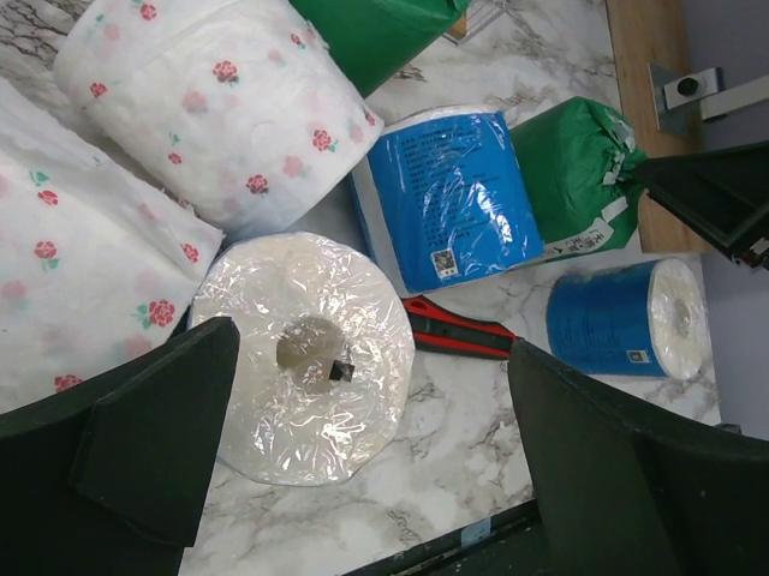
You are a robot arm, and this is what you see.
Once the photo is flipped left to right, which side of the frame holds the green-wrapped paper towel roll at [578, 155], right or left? left
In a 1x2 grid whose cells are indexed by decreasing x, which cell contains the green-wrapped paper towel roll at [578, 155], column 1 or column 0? column 0
